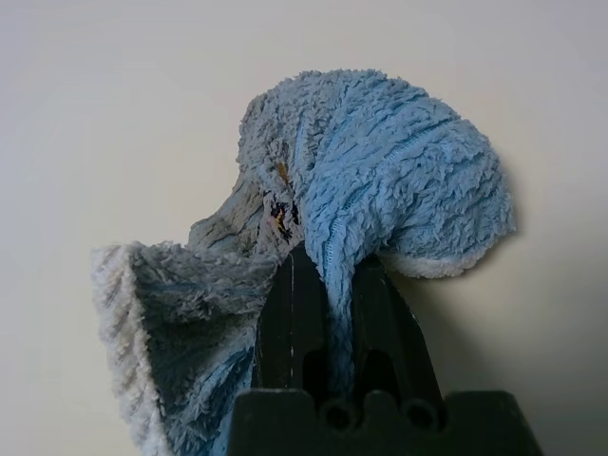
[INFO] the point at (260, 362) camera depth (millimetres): 76
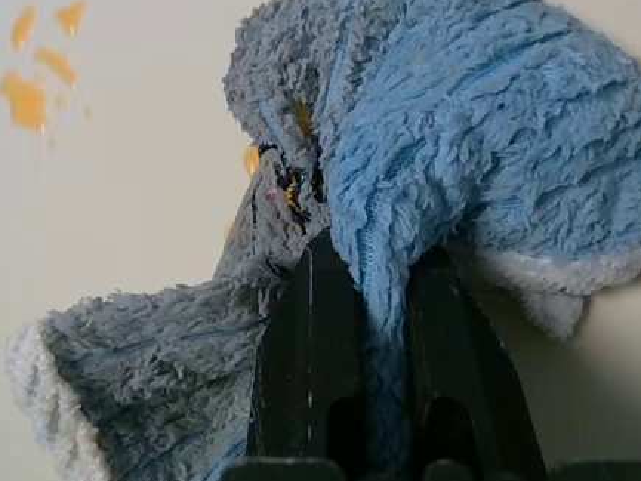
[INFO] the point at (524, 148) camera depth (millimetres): 107
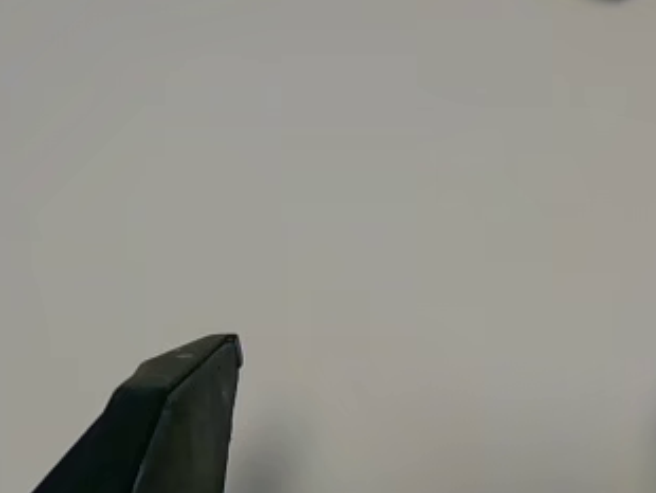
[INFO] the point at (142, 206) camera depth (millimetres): 214
